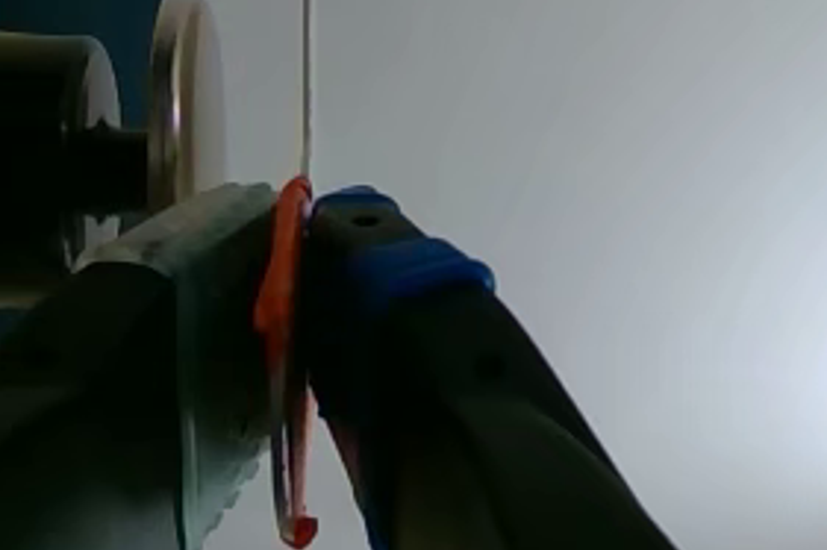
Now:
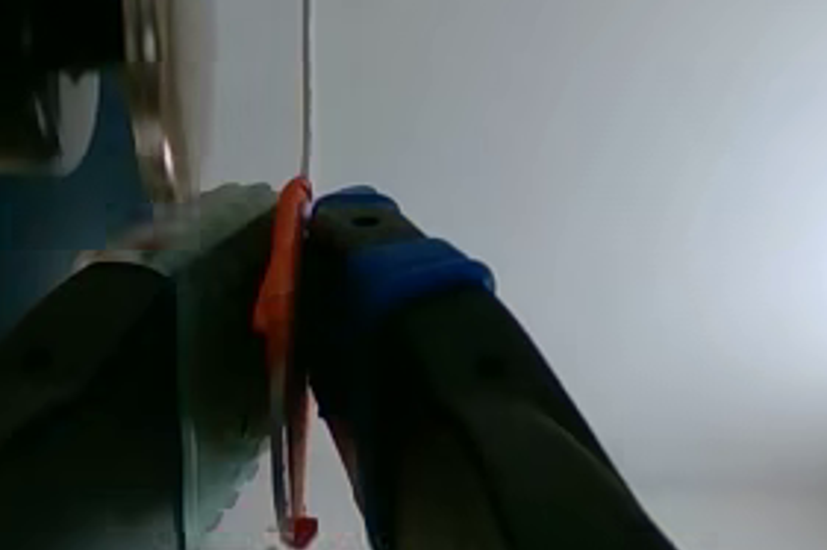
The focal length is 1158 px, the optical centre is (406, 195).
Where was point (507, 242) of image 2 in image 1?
hidden
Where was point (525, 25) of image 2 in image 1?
[522, 137]
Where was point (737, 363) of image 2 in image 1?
[739, 474]
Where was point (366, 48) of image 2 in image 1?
[365, 160]
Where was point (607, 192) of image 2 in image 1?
[605, 302]
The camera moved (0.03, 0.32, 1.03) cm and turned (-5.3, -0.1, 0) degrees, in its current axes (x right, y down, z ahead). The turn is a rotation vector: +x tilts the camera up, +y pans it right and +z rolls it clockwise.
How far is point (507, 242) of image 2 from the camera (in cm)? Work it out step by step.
Same point in image 1: hidden, so can't triangulate
Depth ≈ 169.3 cm
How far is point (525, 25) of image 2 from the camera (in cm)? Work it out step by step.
Same point in image 1: (522, 137)
Lens distortion: small
Corrected for the turn = (522, 137) rotated by (5.3, 0.1, 0) degrees = (525, 29)
Shift in y = 29 − 25 = 4 px, too small to triangulate
Depth ≈ 130.2 cm
